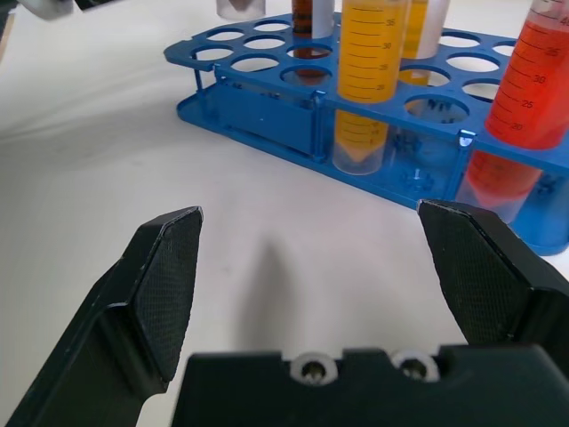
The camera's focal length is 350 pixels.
How distant is the rack @ (x=268, y=107) from the point at (x=425, y=108)? (in cm)
Answer: approx 8.1cm
How distant is the yellow tube @ (x=366, y=62) from the red tube @ (x=524, y=89)? (in cm)
Answer: approx 6.2cm
How distant is the point at (x=367, y=174) from the point at (x=509, y=97)? (in cm)
Answer: approx 7.5cm
How distant is the point at (x=539, y=92) from the point at (x=233, y=360)? (in cm)
Answer: approx 14.0cm
How distant is the point at (x=168, y=255) from the point at (x=501, y=406)? (in cm)
Answer: approx 6.3cm
Between the rack @ (x=268, y=107) and the yellow tube @ (x=366, y=62), which is nearer the lens?
Answer: The yellow tube is closest.
